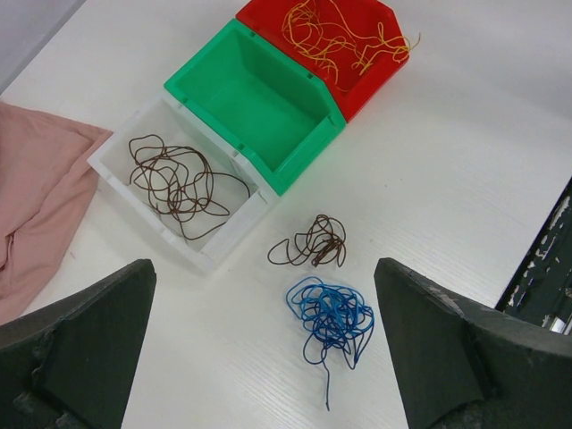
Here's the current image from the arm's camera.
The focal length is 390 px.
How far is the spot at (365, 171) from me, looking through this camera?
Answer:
Estimated at 18.9 in.
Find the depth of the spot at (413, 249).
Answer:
I'd estimate 17.9 in.
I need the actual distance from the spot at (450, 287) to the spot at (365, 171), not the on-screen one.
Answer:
My estimate is 6.5 in.
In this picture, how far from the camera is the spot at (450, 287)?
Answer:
About 17.4 in.
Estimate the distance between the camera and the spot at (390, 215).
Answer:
About 18.3 in from the camera.
